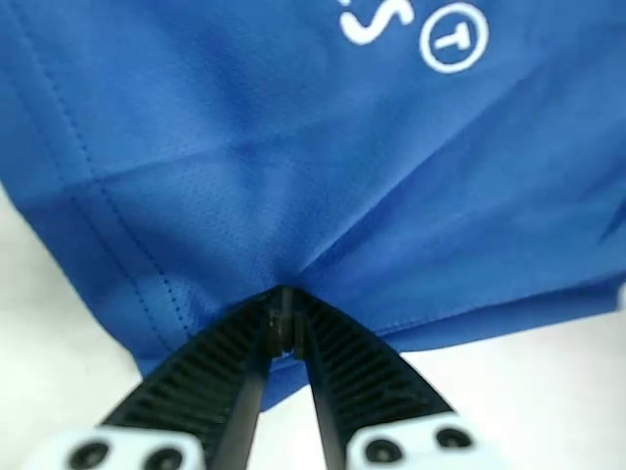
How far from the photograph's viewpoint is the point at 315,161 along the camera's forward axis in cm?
10.4

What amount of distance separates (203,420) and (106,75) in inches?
2.74

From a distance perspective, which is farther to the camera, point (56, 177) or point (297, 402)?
point (297, 402)

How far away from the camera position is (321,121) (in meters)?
0.10

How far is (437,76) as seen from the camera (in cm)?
10.3

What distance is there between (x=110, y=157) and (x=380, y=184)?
0.202 feet

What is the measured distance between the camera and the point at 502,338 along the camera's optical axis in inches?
4.88

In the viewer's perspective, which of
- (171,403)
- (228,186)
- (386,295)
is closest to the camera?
(171,403)

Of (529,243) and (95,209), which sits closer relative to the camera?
(95,209)

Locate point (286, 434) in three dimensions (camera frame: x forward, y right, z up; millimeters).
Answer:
(137, -8, -61)

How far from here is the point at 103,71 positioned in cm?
9.0

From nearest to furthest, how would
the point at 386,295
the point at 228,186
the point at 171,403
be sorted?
the point at 171,403 < the point at 228,186 < the point at 386,295

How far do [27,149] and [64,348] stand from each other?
56 mm

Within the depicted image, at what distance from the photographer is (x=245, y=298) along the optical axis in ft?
0.38

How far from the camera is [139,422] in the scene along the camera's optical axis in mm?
77

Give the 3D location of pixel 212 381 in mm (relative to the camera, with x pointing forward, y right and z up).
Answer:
(86, -19, -28)

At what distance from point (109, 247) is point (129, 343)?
0.03 meters

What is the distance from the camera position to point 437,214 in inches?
4.59

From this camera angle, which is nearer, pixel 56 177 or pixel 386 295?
pixel 56 177

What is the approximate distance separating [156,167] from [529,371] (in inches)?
4.52

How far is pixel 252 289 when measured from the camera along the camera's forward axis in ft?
0.38

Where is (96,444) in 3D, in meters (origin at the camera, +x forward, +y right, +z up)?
(0.069, -0.034, -0.032)
